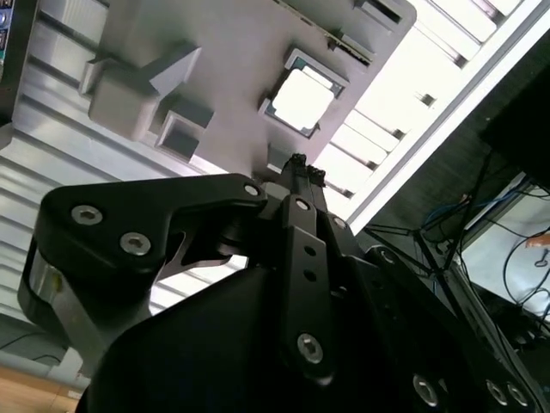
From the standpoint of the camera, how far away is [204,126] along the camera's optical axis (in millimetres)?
286

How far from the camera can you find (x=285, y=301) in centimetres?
7.2

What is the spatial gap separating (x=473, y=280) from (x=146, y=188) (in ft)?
5.22

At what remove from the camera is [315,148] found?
333mm

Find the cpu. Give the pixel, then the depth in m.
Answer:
(302, 98), 0.292 m

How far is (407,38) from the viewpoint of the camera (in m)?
0.28

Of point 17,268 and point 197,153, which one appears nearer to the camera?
point 197,153

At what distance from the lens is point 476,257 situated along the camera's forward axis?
1.32 m

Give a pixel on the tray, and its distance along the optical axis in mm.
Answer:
(233, 52), 288 mm

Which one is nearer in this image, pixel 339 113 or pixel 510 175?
pixel 339 113

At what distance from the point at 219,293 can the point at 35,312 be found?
0.05m

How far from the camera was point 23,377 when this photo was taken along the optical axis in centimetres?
80.4

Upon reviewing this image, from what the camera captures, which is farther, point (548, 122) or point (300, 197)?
point (548, 122)

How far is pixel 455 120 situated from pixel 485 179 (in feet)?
3.67

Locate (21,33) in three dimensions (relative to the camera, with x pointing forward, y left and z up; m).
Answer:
(0.272, 0.203, 0.138)

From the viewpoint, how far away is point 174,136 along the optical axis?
1.029ft

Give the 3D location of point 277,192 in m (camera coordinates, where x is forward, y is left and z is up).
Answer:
(0.136, -0.001, 0.005)

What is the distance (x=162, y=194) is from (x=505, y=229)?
1454 mm

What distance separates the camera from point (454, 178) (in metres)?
1.31
